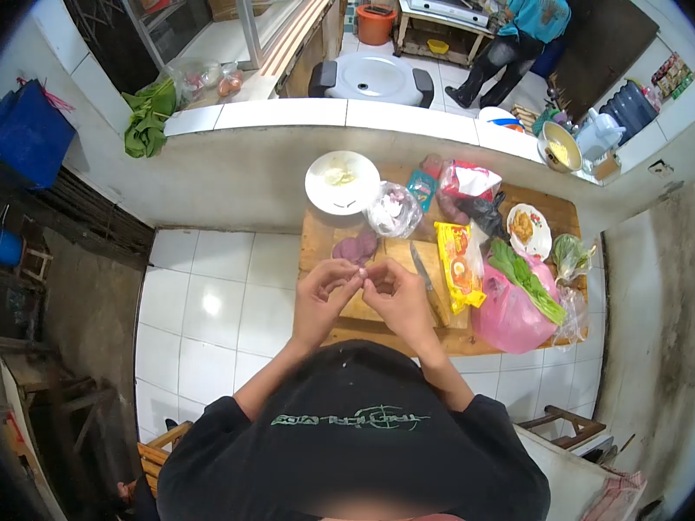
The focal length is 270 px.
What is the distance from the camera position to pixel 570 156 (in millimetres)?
633

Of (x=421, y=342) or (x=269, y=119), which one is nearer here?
(x=421, y=342)

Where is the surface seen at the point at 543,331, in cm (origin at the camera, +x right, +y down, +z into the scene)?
(55.3, 20.4, 58.8)

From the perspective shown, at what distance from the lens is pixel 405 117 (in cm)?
66.9

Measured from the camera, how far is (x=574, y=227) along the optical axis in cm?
79.6

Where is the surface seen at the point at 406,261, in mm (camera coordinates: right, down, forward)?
(157, 2, 705)

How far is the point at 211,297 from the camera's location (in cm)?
139.3

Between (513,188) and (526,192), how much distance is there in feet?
0.239

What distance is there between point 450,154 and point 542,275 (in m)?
0.480

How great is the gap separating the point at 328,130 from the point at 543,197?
845mm

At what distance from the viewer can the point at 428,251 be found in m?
0.705

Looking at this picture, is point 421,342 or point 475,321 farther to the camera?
point 475,321

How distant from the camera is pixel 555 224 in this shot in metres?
0.804

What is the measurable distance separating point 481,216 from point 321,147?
1.686ft

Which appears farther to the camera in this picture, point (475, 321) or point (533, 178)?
point (533, 178)

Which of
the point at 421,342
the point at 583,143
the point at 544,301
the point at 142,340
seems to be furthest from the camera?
the point at 142,340

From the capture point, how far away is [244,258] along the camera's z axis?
147.9 cm

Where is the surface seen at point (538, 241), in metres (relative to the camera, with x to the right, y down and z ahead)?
(0.648, -0.064, 0.739)

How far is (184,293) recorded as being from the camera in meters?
1.392

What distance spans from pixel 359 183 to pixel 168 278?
1353 mm

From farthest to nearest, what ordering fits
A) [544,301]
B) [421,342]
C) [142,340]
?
[142,340] → [544,301] → [421,342]

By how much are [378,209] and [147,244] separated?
1521 millimetres

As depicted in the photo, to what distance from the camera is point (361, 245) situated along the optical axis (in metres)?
0.685
